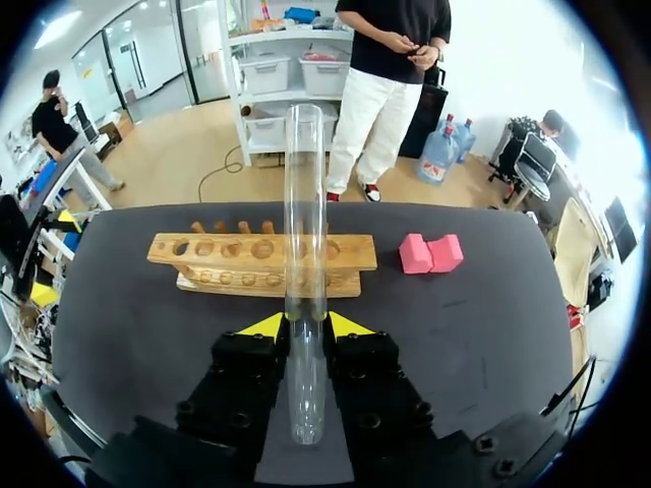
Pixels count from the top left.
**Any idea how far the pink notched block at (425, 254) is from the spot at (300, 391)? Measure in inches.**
approx. 9.1 inches

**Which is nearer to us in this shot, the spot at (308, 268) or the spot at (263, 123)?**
the spot at (308, 268)

